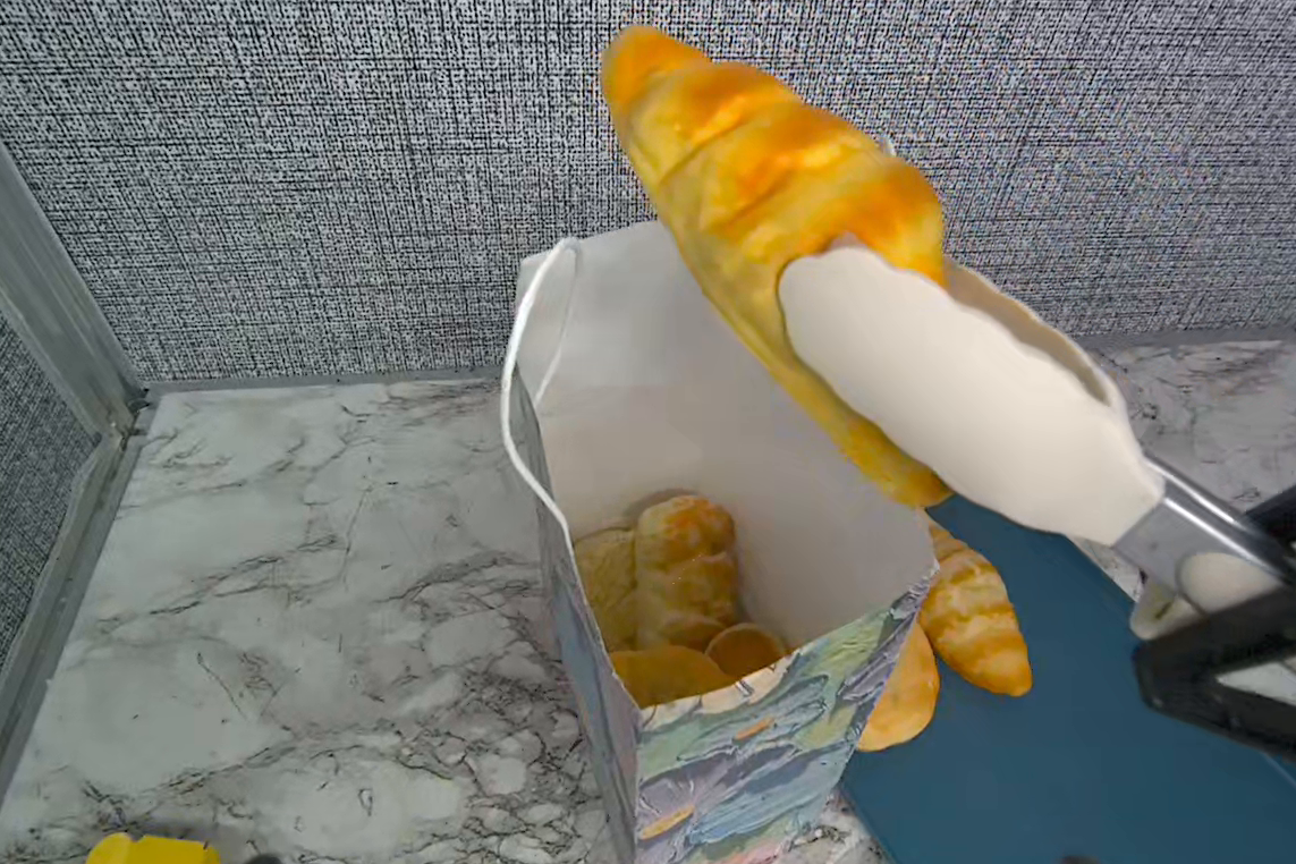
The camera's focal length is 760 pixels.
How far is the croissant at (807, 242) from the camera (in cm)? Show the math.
Real span ≈ 5.7 cm
Edges: (723, 317), (901, 161)
Span in pixels = √((901 - 723)² + (317 - 161)²) = 237 px
Depth = focal length × real span / span in pixels = 760 × 5.7 / 237 = 18.3 cm
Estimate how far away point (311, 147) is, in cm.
56.4
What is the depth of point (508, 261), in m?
0.65
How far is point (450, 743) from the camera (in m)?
0.48
